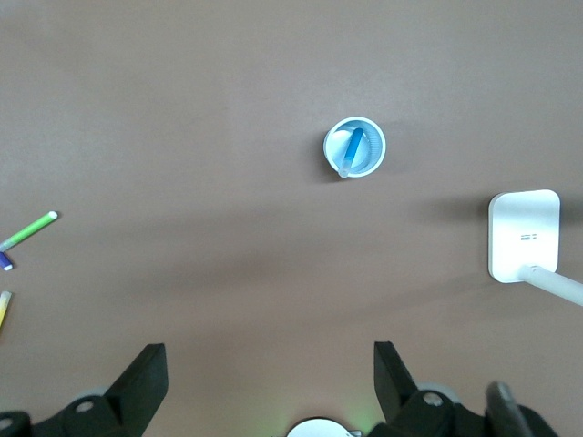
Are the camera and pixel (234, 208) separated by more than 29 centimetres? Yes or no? yes
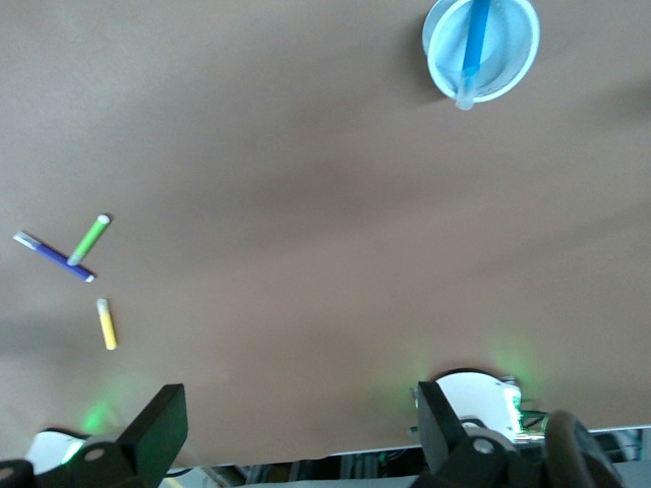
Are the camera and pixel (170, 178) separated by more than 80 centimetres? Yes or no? no
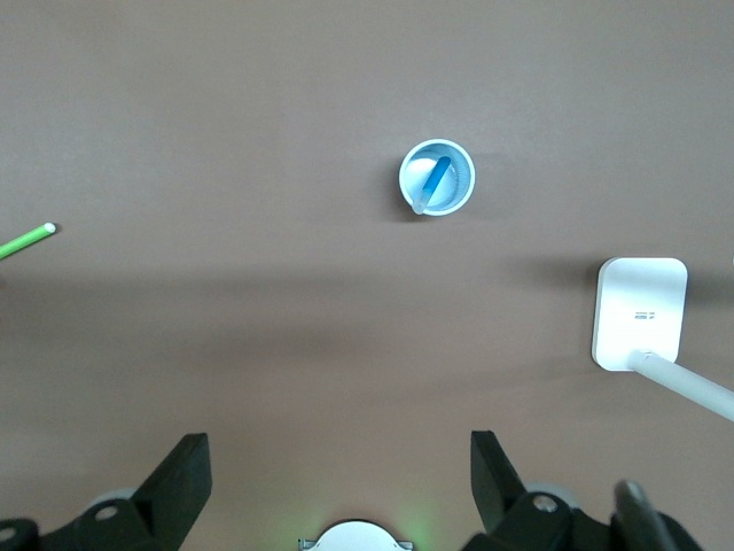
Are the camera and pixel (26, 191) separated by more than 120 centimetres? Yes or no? no
